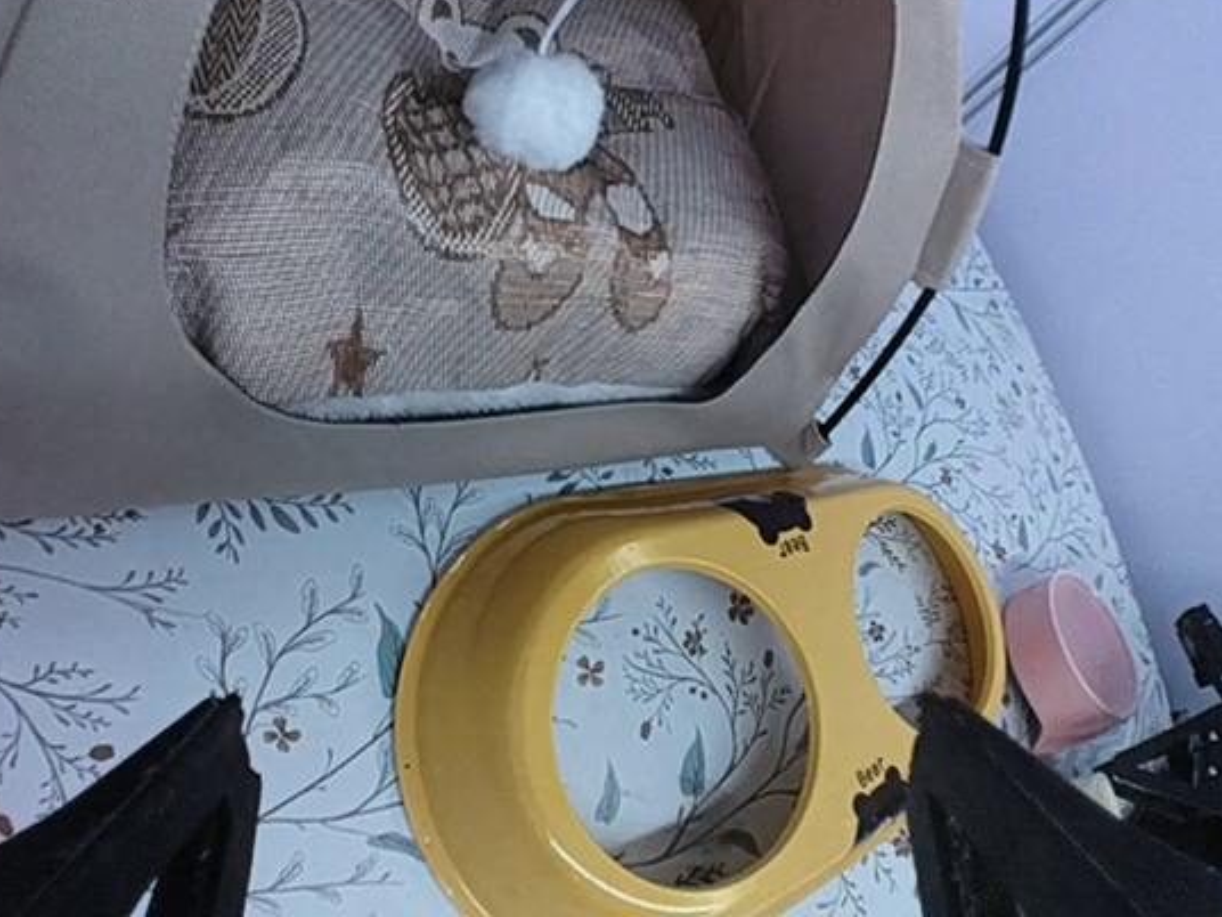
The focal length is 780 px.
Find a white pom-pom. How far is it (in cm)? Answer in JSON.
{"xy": [536, 108], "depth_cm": 23.5}
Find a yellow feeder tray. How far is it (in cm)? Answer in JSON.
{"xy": [507, 847], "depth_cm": 22.5}
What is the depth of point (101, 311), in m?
0.164
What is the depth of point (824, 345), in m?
0.339
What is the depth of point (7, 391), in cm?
16.3
